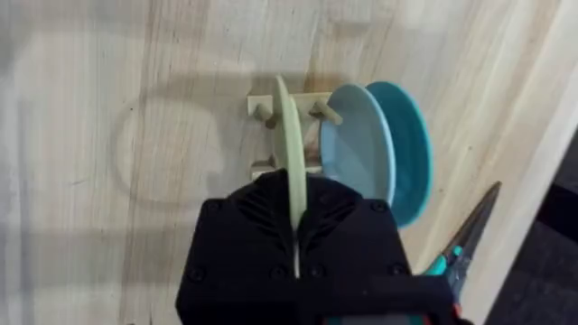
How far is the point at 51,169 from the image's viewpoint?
0.28 m

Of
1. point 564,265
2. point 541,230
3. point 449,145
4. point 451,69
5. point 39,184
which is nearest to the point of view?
point 39,184

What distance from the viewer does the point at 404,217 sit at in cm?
23.4

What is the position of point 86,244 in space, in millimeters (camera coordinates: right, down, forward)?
(-196, 82, 312)

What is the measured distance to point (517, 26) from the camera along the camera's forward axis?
0.32 m

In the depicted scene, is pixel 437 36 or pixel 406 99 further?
pixel 437 36

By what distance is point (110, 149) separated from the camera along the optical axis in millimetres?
288

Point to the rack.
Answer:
(272, 112)

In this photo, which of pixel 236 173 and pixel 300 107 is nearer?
pixel 300 107

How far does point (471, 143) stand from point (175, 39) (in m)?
0.31

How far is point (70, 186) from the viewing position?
29.2 cm

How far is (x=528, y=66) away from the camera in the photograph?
33.2cm

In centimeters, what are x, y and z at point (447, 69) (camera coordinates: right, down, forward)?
(14.9, -8.5, 31.9)

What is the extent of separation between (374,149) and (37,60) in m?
0.27

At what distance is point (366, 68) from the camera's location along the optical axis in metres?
0.30

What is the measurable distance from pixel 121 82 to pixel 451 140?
318 millimetres

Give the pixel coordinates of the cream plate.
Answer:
(289,153)

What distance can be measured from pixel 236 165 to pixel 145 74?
110mm

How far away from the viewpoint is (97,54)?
0.863 ft
